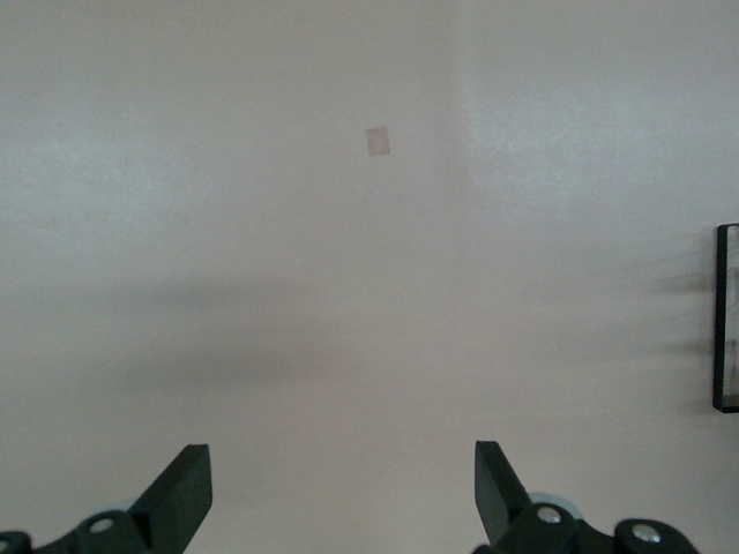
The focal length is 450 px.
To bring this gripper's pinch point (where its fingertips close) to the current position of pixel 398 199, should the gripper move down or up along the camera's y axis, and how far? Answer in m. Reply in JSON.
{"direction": "up", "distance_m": 0.155}

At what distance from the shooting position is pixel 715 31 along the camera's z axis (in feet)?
1.556

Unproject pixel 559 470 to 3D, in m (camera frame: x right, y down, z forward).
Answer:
(0.233, 0.235, 0.555)

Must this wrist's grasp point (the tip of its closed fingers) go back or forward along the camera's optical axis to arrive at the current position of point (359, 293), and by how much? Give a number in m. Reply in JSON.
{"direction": "forward", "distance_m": 0.356}

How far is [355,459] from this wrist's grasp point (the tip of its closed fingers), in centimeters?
42.0

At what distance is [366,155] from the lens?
19.53 inches

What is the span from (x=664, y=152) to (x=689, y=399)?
0.975 ft

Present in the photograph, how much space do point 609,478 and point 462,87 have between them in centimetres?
50.5

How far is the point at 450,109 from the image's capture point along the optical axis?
48.8cm

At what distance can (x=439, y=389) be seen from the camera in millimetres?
538

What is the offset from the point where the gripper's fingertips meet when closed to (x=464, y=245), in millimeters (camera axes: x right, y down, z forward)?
(115, -104, 347)

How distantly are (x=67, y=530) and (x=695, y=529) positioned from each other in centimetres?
80.3

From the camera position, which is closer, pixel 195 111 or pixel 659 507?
pixel 195 111

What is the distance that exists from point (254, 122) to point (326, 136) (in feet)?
0.263

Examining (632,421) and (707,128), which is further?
(632,421)

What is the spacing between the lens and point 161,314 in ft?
1.724

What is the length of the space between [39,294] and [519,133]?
58.3cm

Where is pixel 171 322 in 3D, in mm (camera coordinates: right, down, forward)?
(-238, 48, 527)

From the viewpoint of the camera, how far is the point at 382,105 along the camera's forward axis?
0.488 m

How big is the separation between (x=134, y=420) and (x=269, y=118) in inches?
15.68

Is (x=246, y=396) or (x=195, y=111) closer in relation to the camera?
(x=195, y=111)

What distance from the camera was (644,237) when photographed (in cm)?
50.9

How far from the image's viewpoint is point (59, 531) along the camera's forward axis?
570 millimetres

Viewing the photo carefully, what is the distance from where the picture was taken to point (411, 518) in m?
0.566

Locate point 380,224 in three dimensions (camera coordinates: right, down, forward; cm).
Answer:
(0.8, -6.5, 50.8)
